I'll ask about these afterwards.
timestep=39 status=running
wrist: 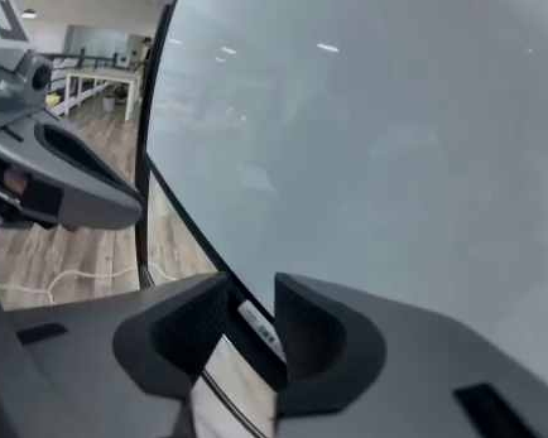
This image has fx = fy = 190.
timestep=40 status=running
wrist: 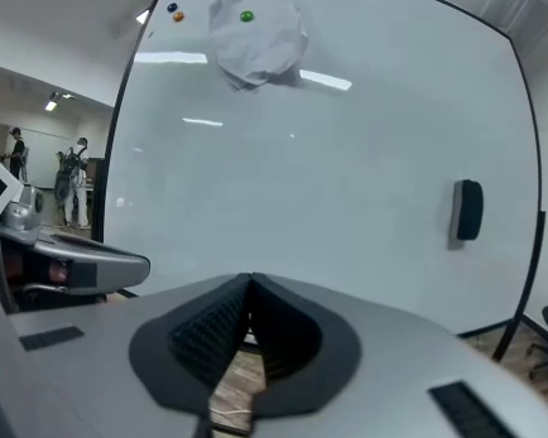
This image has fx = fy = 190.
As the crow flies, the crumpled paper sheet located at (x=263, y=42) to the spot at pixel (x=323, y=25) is 144 millimetres.
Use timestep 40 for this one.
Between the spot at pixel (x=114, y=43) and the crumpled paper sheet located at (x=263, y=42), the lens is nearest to the crumpled paper sheet located at (x=263, y=42).
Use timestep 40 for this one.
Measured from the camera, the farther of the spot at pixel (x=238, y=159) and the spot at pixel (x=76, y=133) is the spot at pixel (x=76, y=133).
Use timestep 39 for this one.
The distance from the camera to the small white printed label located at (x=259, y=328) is 194 millimetres.
